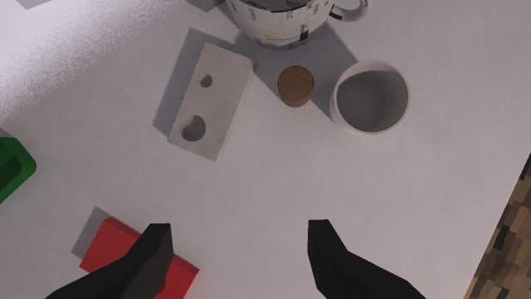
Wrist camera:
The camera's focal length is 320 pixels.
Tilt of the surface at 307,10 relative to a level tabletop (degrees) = 90
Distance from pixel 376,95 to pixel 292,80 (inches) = 3.4
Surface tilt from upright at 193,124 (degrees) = 90
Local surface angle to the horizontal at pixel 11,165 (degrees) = 0
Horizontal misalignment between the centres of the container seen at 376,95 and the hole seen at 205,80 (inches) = 5.7
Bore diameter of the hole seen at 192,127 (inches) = 1.0
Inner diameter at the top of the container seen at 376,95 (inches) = 2.2
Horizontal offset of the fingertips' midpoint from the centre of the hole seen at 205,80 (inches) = 4.5
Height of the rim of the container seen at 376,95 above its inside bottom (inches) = 2.0
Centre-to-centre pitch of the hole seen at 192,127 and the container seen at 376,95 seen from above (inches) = 6.2
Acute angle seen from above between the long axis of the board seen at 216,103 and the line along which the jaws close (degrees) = 67
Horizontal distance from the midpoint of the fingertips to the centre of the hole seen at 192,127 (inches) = 3.6
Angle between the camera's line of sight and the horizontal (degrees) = 85
